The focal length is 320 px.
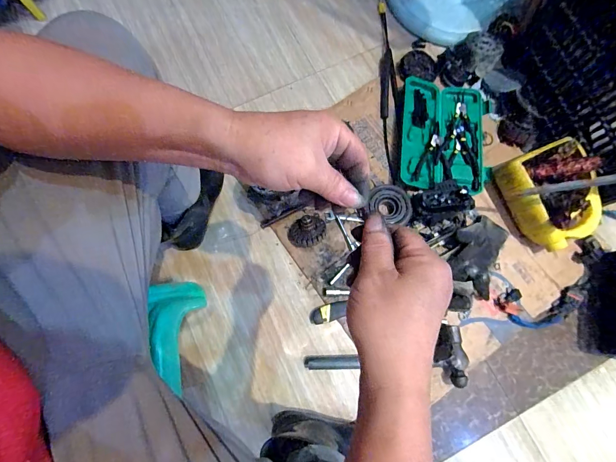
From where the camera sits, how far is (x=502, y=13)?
935 mm

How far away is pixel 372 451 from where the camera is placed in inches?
7.53

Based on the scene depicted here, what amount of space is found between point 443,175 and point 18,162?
771 mm

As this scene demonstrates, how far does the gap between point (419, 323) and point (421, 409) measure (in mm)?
49

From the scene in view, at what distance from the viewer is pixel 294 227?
744mm

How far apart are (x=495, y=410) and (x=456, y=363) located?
154mm

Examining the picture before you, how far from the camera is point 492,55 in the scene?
86.3 cm

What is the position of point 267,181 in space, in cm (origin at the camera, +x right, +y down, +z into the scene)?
(-3.1, -3.8, 24.6)

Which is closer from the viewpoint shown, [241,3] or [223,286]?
[223,286]

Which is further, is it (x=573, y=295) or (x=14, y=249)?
(x=573, y=295)

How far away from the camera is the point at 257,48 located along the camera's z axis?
0.905 m

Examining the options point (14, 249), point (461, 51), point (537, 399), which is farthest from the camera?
point (461, 51)

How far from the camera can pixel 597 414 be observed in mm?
696

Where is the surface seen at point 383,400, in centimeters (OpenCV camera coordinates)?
(4.6, 10.3, 19.6)

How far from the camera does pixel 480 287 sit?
68.8cm

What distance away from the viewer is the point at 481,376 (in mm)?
711

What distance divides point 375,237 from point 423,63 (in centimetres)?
85.4

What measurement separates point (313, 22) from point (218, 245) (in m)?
0.702

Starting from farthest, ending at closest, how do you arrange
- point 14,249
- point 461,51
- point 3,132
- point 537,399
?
point 461,51 → point 537,399 → point 14,249 → point 3,132

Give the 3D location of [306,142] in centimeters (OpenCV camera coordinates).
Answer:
(-0.1, -6.4, 23.3)

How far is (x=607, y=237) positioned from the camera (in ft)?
2.609

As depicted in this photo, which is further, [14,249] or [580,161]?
[580,161]

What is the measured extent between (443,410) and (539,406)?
208 millimetres
